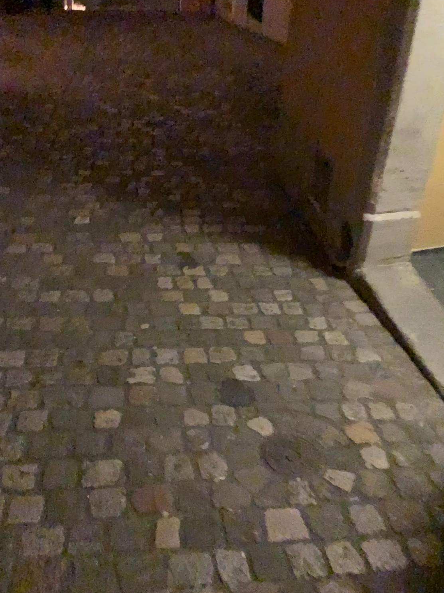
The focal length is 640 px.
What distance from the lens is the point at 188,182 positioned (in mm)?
3525

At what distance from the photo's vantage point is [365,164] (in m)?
2.47

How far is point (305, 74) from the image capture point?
309cm

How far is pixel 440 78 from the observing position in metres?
2.19

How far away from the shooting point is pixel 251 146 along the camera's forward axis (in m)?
4.21

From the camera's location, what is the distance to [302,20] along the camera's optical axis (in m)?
3.04

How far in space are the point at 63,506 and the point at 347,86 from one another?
186cm

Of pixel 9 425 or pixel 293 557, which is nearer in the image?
pixel 293 557

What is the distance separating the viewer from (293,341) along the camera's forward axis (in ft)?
7.37

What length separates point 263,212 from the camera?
3.26m

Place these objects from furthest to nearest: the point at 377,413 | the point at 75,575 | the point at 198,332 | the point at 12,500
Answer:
1. the point at 198,332
2. the point at 377,413
3. the point at 12,500
4. the point at 75,575

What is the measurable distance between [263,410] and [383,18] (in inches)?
57.4

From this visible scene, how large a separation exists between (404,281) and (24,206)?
1875 millimetres

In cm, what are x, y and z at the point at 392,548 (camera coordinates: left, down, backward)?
(-41, 60, -150)

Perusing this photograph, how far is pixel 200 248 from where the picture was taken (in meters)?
2.85

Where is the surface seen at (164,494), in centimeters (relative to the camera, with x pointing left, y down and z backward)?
(14, 50, -161)

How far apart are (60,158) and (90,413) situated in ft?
7.82

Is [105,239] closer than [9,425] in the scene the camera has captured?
No

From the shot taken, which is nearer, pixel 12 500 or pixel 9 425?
pixel 12 500

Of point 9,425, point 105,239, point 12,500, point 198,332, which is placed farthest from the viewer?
point 105,239

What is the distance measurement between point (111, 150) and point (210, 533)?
9.82ft

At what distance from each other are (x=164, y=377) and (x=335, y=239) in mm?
1085

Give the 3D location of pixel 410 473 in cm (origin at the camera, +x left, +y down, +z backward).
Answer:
(-52, 49, -173)
